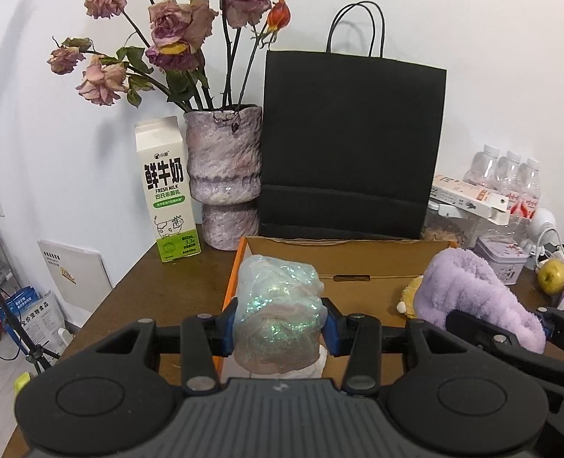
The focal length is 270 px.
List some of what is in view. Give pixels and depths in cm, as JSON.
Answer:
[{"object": "cardboard box", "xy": [360, 260], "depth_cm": 38.9}, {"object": "purple plush slipper", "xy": [477, 296], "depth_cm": 12.0}, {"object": "black paper bag", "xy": [353, 147], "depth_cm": 35.5}]

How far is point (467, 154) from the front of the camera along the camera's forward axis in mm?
418

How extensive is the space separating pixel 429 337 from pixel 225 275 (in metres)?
0.357

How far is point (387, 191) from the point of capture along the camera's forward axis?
0.371m

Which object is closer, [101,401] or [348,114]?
[101,401]

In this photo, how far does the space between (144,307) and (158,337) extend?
29.6 centimetres

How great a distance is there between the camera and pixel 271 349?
0.370 ft

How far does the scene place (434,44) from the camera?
33.8cm

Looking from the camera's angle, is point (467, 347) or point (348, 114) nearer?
point (467, 347)

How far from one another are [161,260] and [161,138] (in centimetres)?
20.3

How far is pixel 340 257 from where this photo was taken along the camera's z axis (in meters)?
0.387

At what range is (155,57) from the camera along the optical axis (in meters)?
0.248

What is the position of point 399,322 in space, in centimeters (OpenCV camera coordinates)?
(15.6, 12.2, 32.1)

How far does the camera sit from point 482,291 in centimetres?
11.9

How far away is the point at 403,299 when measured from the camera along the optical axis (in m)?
0.317

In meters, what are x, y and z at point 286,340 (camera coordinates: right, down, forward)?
(0.002, 0.049, 0.113)

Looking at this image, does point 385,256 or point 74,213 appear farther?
point 74,213

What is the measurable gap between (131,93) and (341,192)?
0.336 meters
